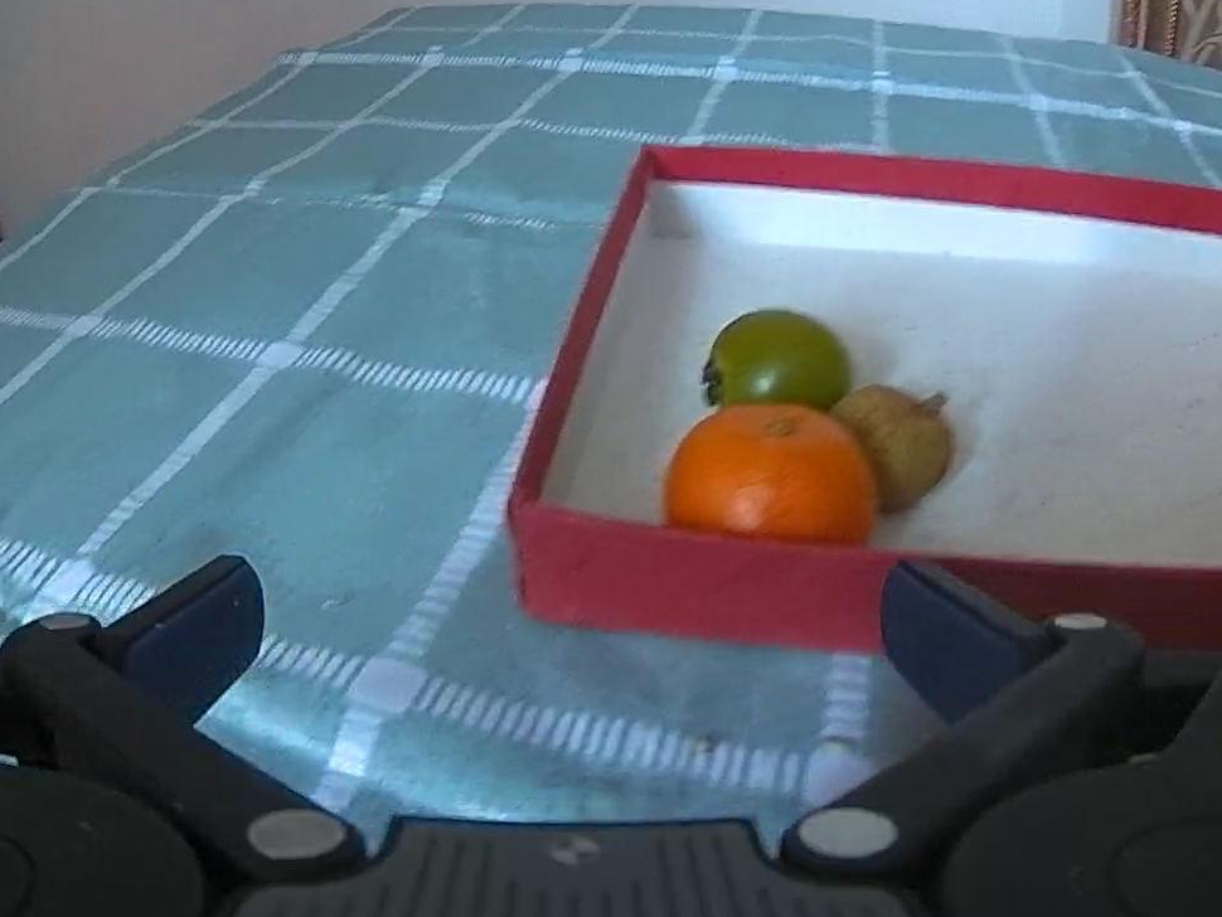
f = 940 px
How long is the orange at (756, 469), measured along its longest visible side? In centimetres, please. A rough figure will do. 4 cm.
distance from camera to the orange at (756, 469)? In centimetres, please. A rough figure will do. 18 cm.
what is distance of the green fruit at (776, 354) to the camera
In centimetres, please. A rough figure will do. 22 cm.
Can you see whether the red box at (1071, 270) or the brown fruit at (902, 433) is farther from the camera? The red box.
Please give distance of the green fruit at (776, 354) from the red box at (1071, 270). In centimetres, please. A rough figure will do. 16 cm.
